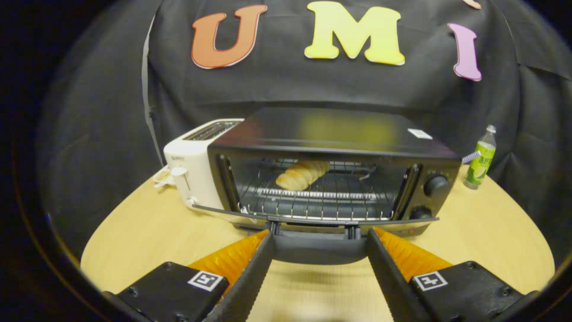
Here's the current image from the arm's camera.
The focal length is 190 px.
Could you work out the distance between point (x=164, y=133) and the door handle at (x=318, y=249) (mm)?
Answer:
roughly 902 millimetres
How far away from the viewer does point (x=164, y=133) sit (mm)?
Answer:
roughly 758 millimetres
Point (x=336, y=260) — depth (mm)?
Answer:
roughly 133 millimetres
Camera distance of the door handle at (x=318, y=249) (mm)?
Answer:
roughly 133 millimetres
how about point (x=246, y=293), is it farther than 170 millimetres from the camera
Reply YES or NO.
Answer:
NO
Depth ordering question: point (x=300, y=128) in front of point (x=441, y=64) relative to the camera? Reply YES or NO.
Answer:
YES
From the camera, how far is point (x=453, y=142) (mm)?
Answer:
roughly 532 millimetres
